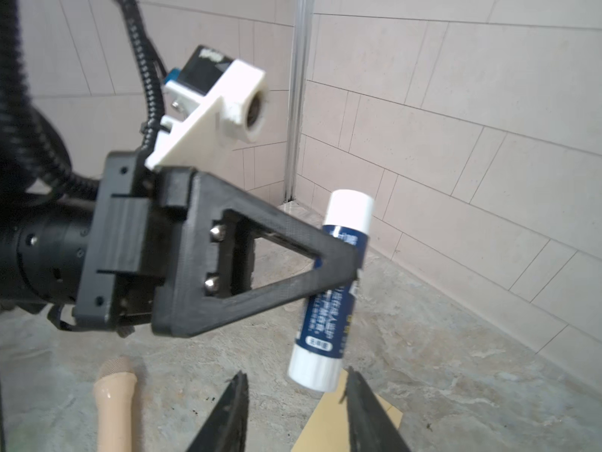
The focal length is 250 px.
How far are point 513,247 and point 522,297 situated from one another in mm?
100

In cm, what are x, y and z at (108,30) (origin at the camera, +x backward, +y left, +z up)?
(-44.8, 32.8, 30.9)

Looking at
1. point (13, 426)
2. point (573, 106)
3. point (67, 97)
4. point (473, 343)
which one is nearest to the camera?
point (13, 426)

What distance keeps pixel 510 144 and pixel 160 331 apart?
58.3 centimetres

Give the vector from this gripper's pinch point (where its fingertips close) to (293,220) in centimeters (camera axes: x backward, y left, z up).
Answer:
(-2.7, 0.1, 5.9)

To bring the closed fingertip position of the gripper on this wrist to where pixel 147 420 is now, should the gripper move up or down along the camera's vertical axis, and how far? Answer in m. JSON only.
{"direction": "down", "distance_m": 0.192}

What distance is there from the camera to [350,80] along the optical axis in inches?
25.41

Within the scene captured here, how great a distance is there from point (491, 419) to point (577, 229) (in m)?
0.321

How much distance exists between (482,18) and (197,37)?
52.2cm

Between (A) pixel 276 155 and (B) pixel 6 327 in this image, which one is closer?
(B) pixel 6 327

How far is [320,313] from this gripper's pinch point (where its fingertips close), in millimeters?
34

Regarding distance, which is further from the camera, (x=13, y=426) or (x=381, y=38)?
(x=381, y=38)

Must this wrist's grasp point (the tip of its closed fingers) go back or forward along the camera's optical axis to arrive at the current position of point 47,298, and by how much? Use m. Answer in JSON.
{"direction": "forward", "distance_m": 0.032}

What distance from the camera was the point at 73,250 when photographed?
0.112 m

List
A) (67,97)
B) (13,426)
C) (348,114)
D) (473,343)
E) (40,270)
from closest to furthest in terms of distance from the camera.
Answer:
(40,270) < (13,426) < (67,97) < (473,343) < (348,114)

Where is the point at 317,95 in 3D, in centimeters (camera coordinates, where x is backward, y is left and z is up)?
(-72.6, -4.5, 33.4)

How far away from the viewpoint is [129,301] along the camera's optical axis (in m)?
0.096

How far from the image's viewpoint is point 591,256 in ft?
1.390

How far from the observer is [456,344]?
0.481 metres

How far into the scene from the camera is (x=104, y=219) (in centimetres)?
9.3

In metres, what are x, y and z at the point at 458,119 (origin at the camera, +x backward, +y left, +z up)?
(-0.506, -0.302, 0.189)

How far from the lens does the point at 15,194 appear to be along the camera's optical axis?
123mm

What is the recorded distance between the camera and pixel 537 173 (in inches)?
17.56

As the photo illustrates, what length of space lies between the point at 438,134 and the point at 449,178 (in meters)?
0.088

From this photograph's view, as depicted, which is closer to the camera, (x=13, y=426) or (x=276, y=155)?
(x=13, y=426)

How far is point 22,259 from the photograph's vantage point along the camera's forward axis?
11.5 centimetres

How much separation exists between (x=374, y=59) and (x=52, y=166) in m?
0.641
